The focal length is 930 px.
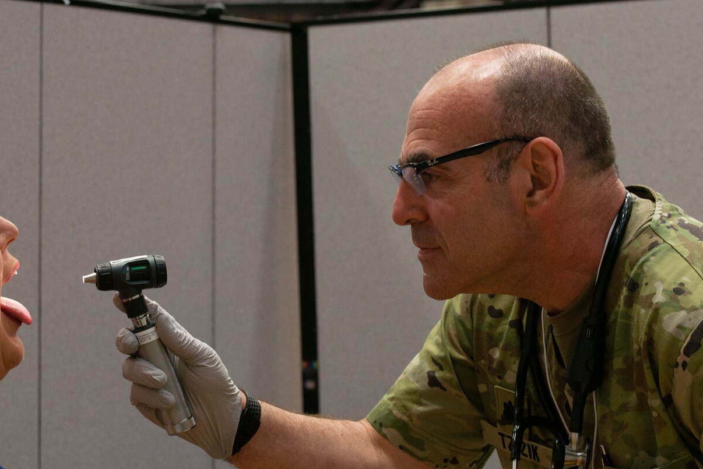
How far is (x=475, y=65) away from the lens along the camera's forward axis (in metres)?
1.57

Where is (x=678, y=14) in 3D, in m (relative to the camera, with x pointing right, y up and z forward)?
(1.01, 0.68, 2.89)

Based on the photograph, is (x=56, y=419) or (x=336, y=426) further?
(x=56, y=419)

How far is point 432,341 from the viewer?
1841mm

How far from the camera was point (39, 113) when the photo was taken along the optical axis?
8.82 feet

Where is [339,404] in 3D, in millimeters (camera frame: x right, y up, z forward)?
(-42, -591, 3236)

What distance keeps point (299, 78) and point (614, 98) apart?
1082mm

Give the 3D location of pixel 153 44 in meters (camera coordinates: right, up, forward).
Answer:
(-0.63, 0.61, 2.95)

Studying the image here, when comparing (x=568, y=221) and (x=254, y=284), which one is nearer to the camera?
(x=568, y=221)

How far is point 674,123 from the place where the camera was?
9.53ft

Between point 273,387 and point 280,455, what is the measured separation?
1648 mm

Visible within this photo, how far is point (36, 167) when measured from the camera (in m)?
2.68

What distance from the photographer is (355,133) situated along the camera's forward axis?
3221mm

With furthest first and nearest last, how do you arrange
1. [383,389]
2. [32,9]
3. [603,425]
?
[383,389], [32,9], [603,425]

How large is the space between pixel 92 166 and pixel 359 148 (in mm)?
914

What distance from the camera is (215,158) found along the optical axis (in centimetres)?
313

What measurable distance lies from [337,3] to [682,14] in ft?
31.0

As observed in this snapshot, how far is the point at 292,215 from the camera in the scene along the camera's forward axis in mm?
3363

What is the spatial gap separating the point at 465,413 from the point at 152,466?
59.3 inches

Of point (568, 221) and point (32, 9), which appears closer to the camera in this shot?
point (568, 221)

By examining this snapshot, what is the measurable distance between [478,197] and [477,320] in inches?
12.7

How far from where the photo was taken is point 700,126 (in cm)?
288

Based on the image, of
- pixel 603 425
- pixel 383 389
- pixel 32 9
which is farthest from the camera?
pixel 383 389
